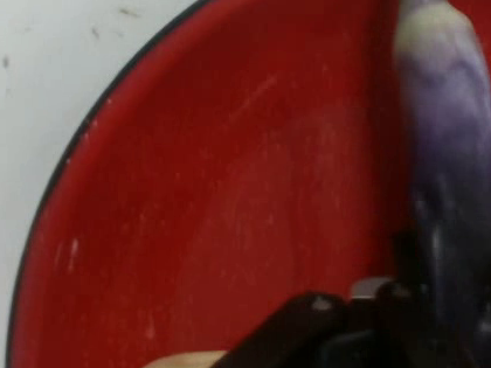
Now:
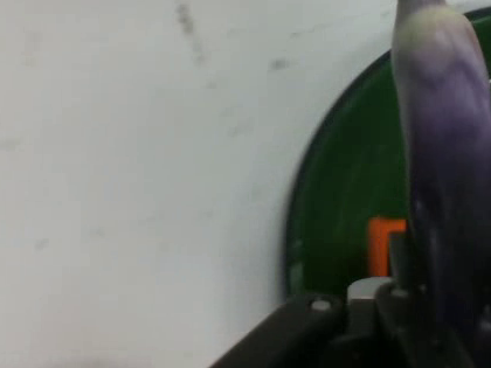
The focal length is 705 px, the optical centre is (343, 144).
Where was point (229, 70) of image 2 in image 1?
out of view
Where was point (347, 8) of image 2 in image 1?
out of view
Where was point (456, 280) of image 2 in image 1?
moved
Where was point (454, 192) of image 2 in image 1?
moved
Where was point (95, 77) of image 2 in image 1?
out of view
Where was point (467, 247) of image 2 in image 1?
moved
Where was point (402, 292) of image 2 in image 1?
on the gripper
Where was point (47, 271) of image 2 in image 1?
out of view
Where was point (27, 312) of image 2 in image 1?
out of view
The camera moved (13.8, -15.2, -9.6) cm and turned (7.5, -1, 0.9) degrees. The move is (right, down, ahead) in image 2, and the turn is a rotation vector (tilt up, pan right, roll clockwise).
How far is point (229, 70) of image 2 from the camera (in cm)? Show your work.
Same point in image 1: out of view, so can't triangulate
Depth ~ 37.1 cm
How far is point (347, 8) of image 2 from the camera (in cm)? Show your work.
Same point in image 1: out of view, so can't triangulate
Depth ~ 37.1 cm
